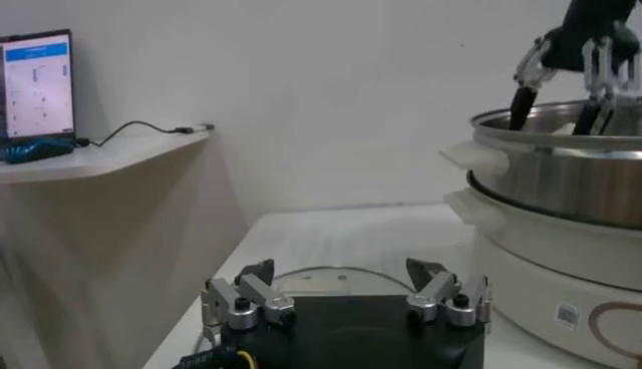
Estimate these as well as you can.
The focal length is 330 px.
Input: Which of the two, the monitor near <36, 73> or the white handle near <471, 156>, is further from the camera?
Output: The monitor
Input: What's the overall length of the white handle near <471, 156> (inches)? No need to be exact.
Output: Approximately 3 in
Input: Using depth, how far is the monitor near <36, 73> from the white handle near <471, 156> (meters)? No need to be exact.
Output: Approximately 0.93 m
